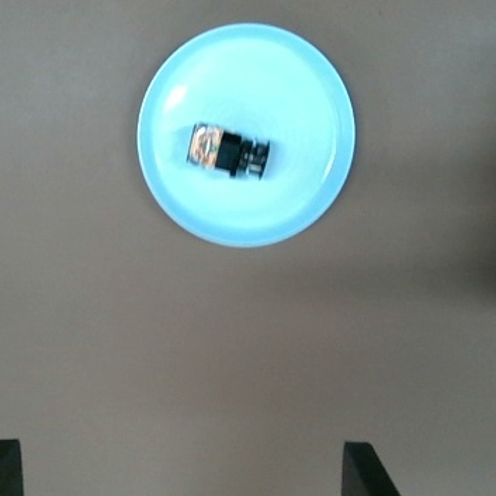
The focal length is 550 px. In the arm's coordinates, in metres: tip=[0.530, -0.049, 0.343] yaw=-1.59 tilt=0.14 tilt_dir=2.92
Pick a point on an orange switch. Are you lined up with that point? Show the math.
Orange switch: pixel (229, 151)
Going straight down, the gripper lands at: (216, 247)
Offset right in the picture ≈ 0.013 m
Offset up in the picture ≈ 0.089 m
Picture right, in the arm's axes = (cos(yaw), sin(yaw)) = (cos(-1.59), sin(-1.59)) = (-0.019, -1.000)
Picture up, in the arm's axes = (-sin(yaw), cos(yaw)) = (1.000, -0.019)
Move = offset right × picture right + offset up × picture up = 0.013 × (-0.019, -1.000) + 0.089 × (1.000, -0.019) = (0.089, -0.015) m
Goal = tip + move = (0.530, -0.049) + (0.089, -0.015) = (0.619, -0.064) m
Length of the move = √(0.089² + (-0.015)²) = 0.090 m
Lined up (within 0.02 m)? 0.090 ≥ 0.02, so no
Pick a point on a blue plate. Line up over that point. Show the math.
Blue plate: pixel (312, 83)
Going straight down, the gripper lands at: (216, 247)
Offset right in the picture ≈ 0.085 m
Offset up in the picture ≈ 0.145 m
Picture right, in the arm's axes = (cos(yaw), sin(yaw)) = (cos(-1.59), sin(-1.59)) = (-0.019, -1.000)
Picture up, in the arm's axes = (-sin(yaw), cos(yaw)) = (1.000, -0.019)
Move = offset right × picture right + offset up × picture up = 0.085 × (-0.019, -1.000) + 0.145 × (1.000, -0.019) = (0.143, -0.088) m
Goal = tip + move = (0.530, -0.049) + (0.143, -0.088) = (0.673, -0.137) m
Length of the move = √(0.143² + (-0.088)²) = 0.168 m
Already lined up (within 0.02 m)? 0.168 ≥ 0.02, so no
